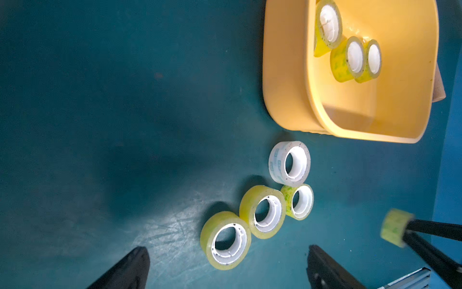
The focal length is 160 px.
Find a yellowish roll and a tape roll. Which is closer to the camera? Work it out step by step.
Yellowish roll: pixel (328, 25), depth ≈ 17.5 cm
Tape roll: pixel (223, 259), depth ≈ 14.3 cm
Compare the depths: 14.3 < 17.5
Closer to the camera: tape roll
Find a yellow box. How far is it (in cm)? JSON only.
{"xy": [379, 109], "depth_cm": 24.0}
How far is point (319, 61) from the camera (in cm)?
19.5
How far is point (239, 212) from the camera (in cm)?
16.1
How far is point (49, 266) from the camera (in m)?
0.102
